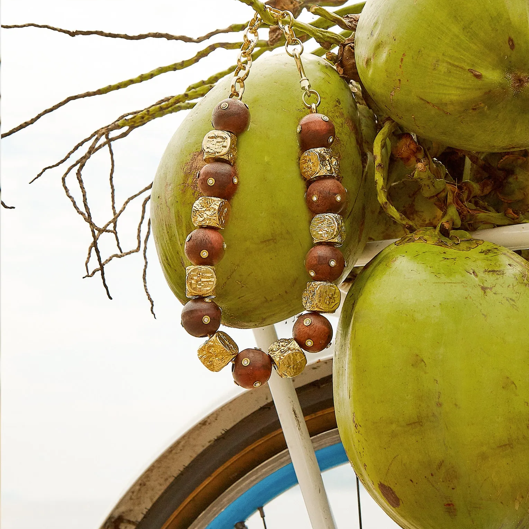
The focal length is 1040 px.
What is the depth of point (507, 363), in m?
0.65
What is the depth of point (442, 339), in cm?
65.4
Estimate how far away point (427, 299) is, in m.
0.67
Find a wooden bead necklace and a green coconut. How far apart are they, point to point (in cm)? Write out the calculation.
Wooden bead necklace: pixel (217, 217), depth ≈ 70.2 cm
Green coconut: pixel (462, 393), depth ≈ 64.5 cm
Offset across the image ≈ 19.1 cm
Depth offset = 70.2 - 64.5 = 5.7 cm
Total distance = √(offset across the image² + depth offset²) = √(19.1² + 5.7²) = 19.9 cm
